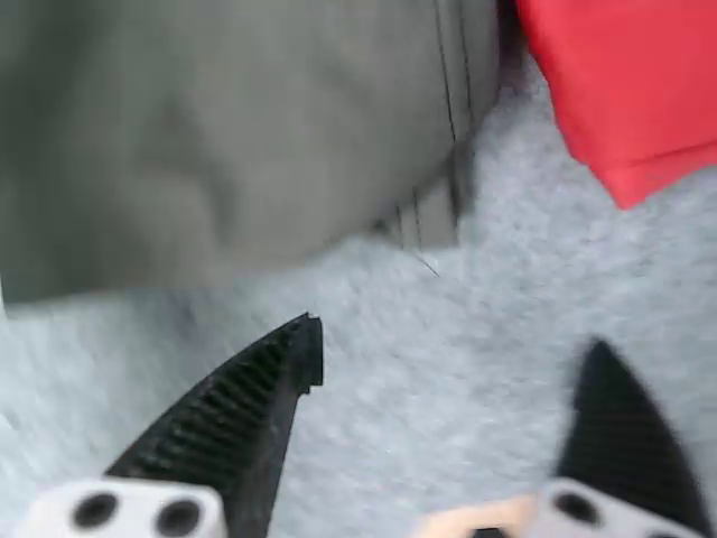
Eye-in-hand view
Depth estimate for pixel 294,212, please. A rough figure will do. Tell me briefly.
Maybe 0.18 meters.

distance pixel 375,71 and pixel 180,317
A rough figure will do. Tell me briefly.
Around 0.12 meters.

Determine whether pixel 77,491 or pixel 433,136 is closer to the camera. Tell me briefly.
Pixel 77,491.

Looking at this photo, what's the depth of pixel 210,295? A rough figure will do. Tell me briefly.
It's roughly 0.20 meters from the lens.

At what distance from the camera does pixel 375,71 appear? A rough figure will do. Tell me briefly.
That's 0.16 meters.

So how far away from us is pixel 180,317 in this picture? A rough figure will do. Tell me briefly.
Somewhere near 0.20 meters.

